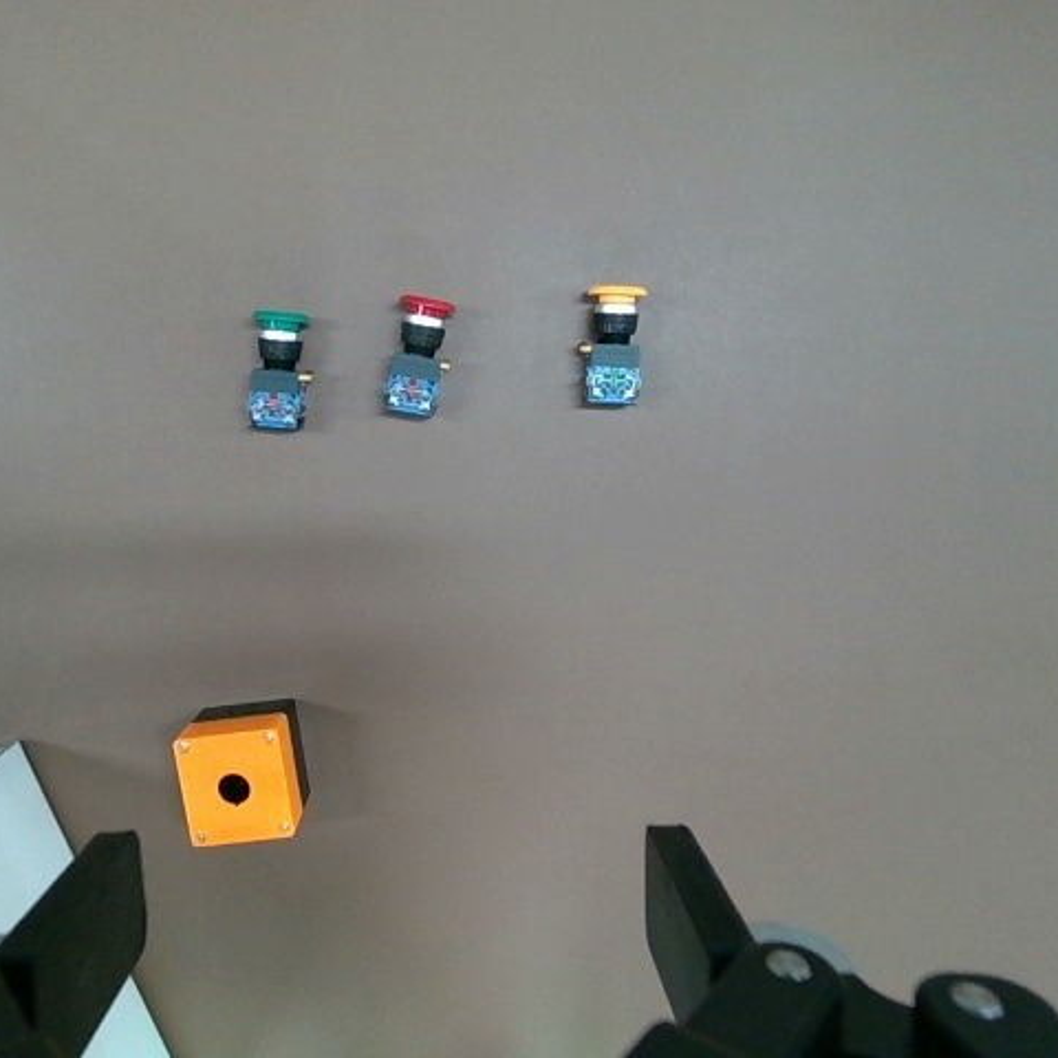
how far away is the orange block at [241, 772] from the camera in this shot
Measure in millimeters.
Its depth is about 574 mm.
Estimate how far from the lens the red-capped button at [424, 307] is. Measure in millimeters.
Approximately 565 mm.
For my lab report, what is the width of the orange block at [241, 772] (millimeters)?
Just about 82 mm.
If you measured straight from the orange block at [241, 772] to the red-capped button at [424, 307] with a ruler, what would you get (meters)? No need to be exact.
Looks like 0.33 m.
